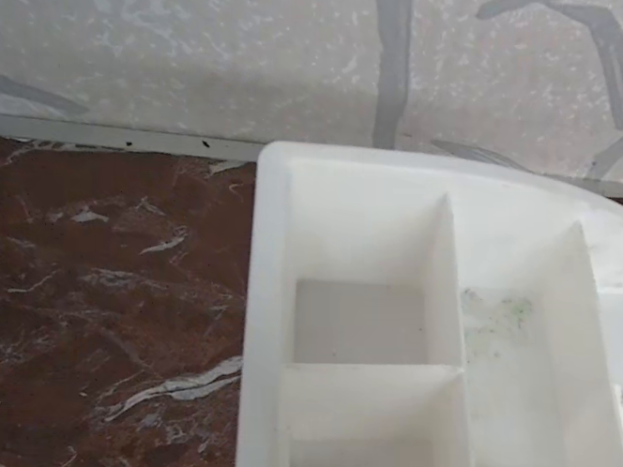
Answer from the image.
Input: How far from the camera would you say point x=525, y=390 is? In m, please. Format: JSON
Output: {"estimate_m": 0.223}
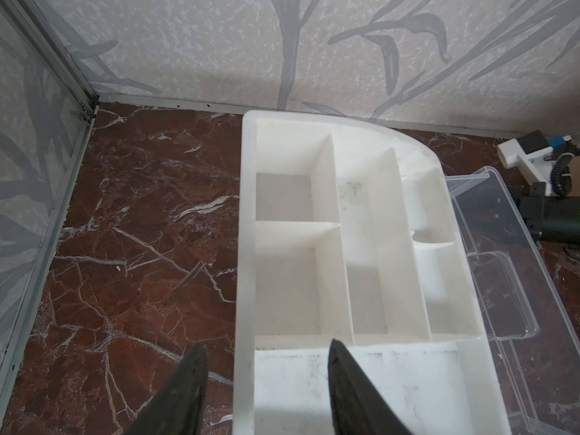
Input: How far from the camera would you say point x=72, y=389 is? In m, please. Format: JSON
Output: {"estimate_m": 0.292}
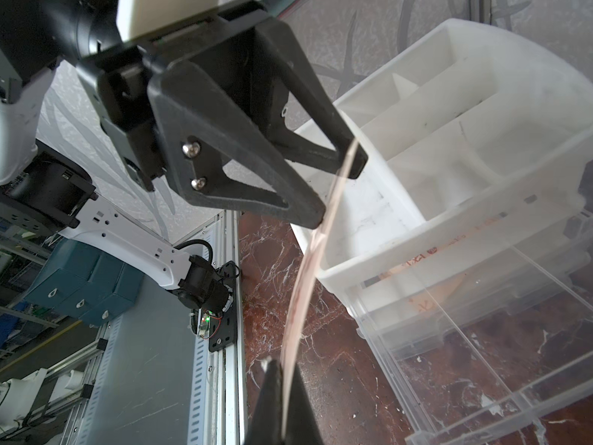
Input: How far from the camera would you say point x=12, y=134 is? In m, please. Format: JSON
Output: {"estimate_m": 0.198}
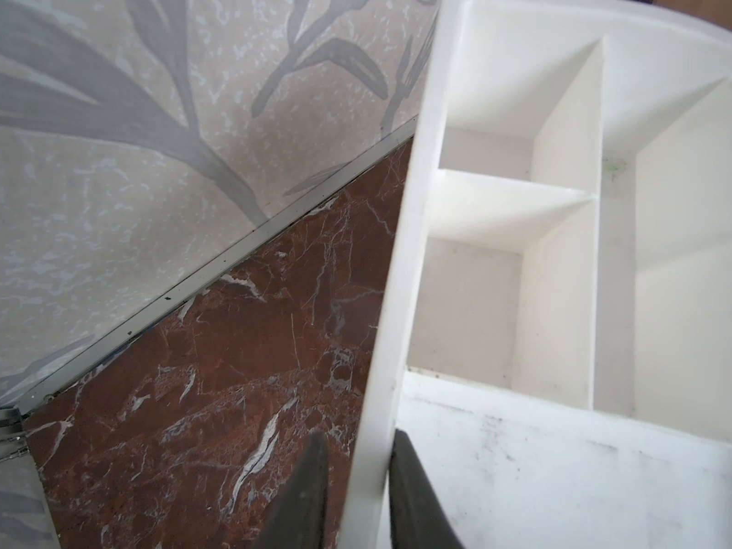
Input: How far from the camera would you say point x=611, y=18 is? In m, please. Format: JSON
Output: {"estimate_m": 0.130}
